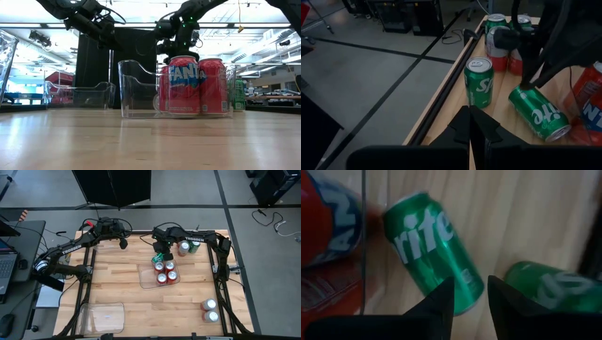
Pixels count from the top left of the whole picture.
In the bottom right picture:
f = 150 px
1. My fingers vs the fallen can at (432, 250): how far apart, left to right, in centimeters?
2.8 cm to the left
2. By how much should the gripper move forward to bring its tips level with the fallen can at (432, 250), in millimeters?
30 mm
